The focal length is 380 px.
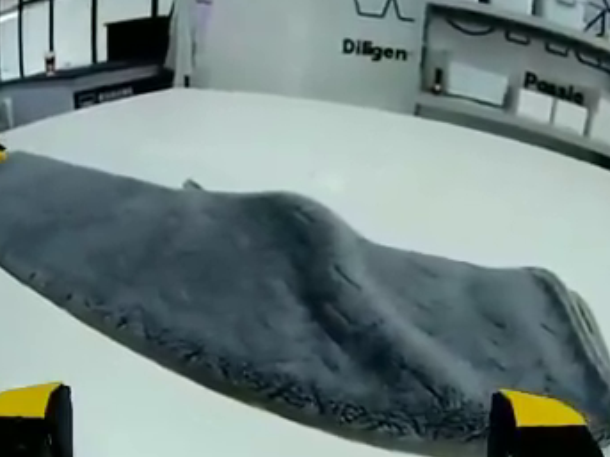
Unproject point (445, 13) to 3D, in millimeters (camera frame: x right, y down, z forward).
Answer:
(961, -1408, 2079)

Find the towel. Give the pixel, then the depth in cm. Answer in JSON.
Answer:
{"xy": [287, 287], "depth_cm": 23.0}

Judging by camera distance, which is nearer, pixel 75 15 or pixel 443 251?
pixel 443 251

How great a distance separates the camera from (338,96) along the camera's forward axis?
2571mm

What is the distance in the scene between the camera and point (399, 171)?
49.8 cm

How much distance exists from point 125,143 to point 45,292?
0.39 meters

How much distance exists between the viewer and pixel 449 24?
210.3 cm

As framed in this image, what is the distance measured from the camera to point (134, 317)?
19.7cm

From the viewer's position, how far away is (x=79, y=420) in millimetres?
137

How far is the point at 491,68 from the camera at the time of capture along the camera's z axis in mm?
2132

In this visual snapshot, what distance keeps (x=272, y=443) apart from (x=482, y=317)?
6.08 inches

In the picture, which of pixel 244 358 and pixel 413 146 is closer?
pixel 244 358

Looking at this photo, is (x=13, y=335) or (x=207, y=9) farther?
(x=207, y=9)

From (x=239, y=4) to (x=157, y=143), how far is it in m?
2.40

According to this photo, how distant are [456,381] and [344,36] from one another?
2639 mm

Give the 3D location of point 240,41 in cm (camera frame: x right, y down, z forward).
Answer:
(-45.2, -138.5, 251.7)

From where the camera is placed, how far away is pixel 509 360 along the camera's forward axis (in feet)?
0.62

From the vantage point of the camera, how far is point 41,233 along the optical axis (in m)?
0.26
